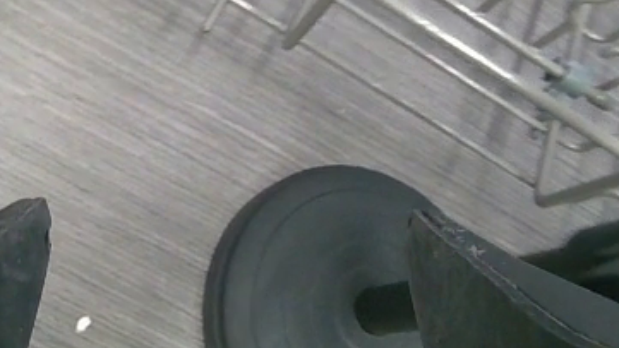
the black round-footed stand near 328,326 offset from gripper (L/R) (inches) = right: 1.4
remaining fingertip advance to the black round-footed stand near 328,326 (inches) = 1.0
